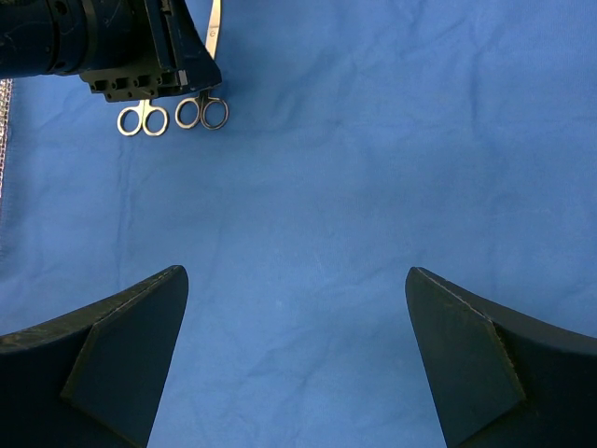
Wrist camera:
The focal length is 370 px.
Q1. Depth to the spot at [546, 171], please. [mm] Answer in JSON.
A1. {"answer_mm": 262}

Q2. depth from camera for the spot at [200, 336]
[mm] Answer in JSON.
A2. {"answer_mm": 312}

Q3. Is the spot at [453, 273] nearer the camera than the spot at [114, 304], or is it the reverse? Answer in JSON.
A3. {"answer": "spot at [114, 304]"}

